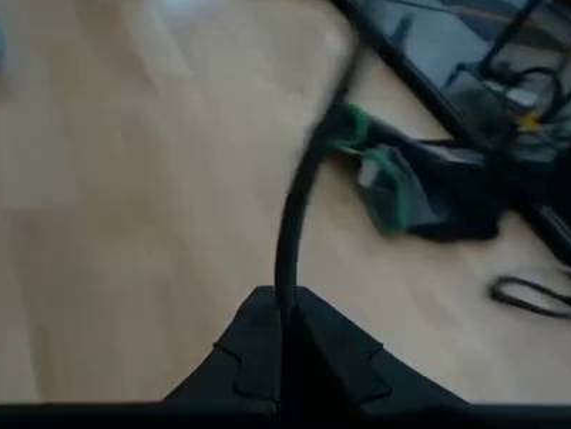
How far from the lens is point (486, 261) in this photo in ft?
1.421

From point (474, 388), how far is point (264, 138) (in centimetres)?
25.5

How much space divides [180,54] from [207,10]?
0.118 m

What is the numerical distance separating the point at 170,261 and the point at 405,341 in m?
0.171

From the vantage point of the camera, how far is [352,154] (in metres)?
0.440

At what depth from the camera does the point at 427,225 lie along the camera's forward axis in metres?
0.405

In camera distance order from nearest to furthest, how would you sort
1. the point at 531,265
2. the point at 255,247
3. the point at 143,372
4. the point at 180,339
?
the point at 143,372
the point at 180,339
the point at 255,247
the point at 531,265

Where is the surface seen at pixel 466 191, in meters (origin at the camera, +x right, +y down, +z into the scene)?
(0.157, -0.020, 0.422)

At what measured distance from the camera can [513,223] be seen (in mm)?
497

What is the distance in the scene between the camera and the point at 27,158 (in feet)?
0.959

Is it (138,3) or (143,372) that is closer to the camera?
(143,372)

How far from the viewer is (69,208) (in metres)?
0.281

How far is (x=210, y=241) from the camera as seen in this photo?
313 mm

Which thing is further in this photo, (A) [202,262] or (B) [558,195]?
(B) [558,195]

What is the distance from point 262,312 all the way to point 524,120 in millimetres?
2816

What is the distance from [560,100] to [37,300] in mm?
2989

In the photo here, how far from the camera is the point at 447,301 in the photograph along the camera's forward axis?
0.375 meters

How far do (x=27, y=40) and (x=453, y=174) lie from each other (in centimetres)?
38.2

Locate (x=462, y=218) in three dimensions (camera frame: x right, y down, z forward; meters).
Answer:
(0.153, 0.004, 0.422)

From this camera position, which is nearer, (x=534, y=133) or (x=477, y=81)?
(x=534, y=133)

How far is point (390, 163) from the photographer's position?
0.391m

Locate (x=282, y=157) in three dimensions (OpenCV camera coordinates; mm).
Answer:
(-4, -50, 410)

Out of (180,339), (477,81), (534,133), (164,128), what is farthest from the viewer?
(477,81)
